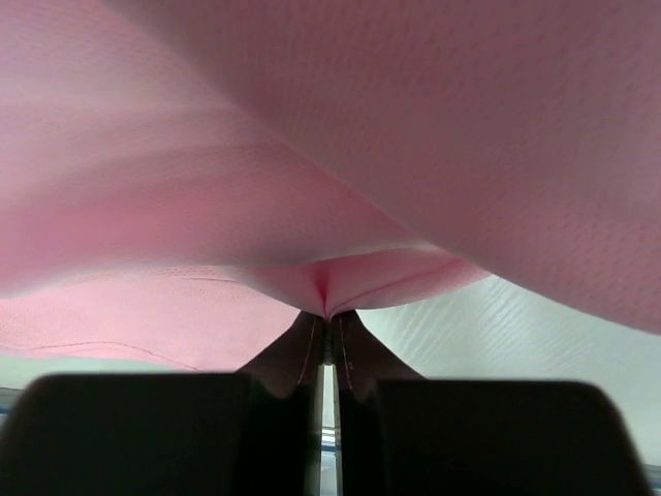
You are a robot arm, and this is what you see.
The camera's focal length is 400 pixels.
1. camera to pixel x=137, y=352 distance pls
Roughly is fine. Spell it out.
Twenty centimetres
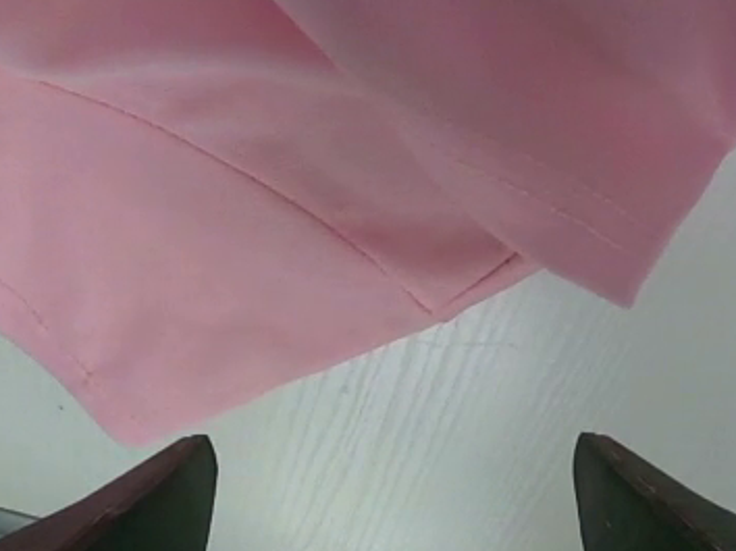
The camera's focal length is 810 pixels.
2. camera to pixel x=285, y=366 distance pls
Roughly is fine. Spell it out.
Twenty-five centimetres
